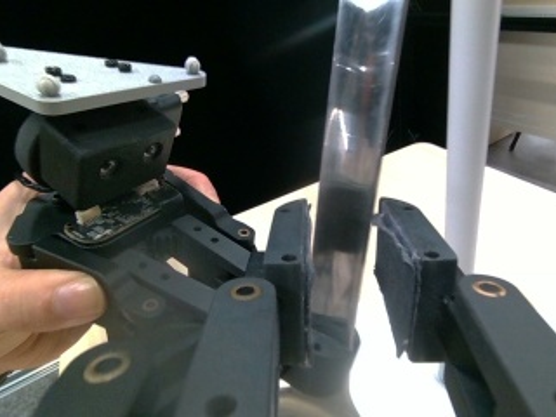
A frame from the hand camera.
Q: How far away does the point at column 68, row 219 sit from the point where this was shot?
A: It's 0.154 meters away.
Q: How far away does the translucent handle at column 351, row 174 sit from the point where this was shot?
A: It's 0.093 meters away.
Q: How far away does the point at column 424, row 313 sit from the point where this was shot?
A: It's 0.073 meters away.
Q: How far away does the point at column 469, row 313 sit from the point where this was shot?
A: It's 0.060 meters away.
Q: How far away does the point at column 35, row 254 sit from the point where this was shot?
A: It's 0.143 meters away.
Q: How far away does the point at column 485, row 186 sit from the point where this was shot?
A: It's 0.507 meters away.
